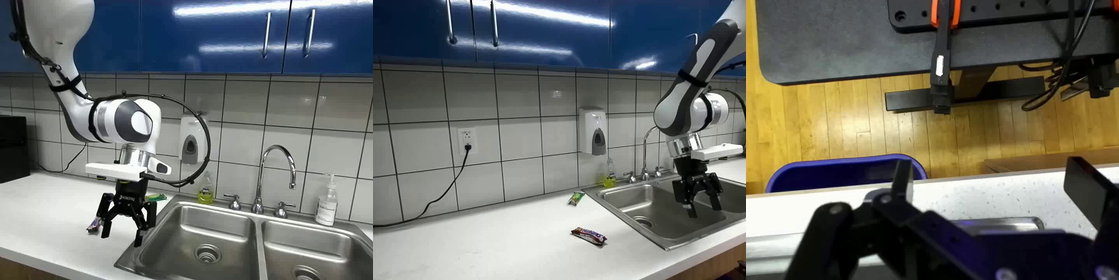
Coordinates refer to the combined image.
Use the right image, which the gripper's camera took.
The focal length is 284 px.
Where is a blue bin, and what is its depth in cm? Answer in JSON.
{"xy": [839, 161], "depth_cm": 66.4}
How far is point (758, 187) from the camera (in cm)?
116.5
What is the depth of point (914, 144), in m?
1.157
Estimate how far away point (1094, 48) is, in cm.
29.9
